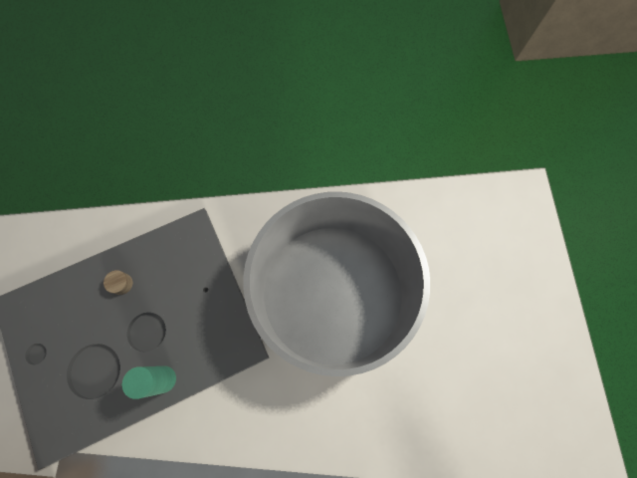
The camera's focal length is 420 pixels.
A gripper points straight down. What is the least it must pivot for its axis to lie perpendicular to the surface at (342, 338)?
roughly 0 degrees
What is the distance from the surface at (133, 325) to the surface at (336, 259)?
roughly 19 cm
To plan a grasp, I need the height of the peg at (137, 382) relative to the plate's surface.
roughly 5 cm
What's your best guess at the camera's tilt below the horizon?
roughly 74 degrees
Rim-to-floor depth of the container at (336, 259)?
roughly 7 cm
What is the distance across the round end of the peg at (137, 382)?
roughly 2 cm
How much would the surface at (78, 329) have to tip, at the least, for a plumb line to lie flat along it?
roughly 90 degrees
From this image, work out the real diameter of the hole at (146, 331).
roughly 3 cm
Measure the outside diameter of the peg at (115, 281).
roughly 2 cm
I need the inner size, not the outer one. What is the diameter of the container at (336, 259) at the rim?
roughly 13 cm
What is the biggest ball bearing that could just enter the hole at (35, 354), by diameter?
roughly 2 cm
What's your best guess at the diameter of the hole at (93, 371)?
roughly 4 cm
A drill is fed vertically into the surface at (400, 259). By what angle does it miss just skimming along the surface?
roughly 2 degrees
